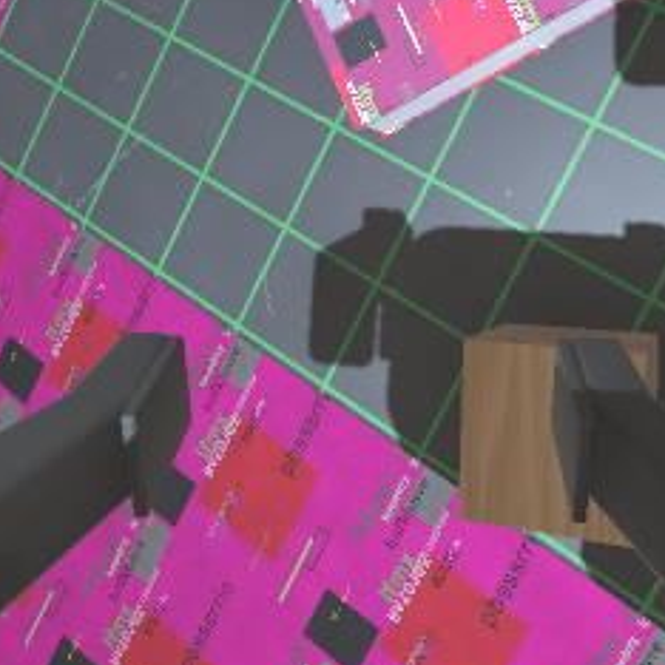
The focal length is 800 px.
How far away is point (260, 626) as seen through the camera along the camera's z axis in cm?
120.4

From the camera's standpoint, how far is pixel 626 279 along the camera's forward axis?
0.872ft

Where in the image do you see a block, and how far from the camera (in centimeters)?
(518,430), 23.5 centimeters

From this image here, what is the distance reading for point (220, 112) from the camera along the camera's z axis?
331 millimetres

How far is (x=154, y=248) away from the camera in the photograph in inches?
13.85
